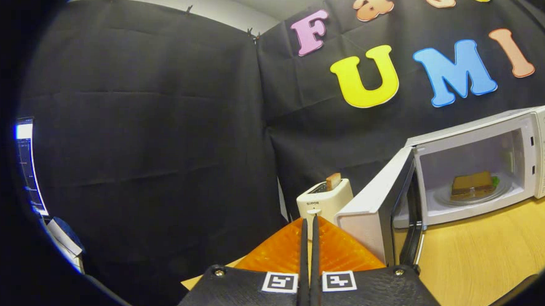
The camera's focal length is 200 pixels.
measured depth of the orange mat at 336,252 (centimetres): 9.6
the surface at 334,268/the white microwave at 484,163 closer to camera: surface at 334,268
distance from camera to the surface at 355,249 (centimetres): 9.6
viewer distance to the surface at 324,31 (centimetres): 85.0
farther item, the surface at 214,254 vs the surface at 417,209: surface at 214,254
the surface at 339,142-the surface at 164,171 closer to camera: surface at 164,171
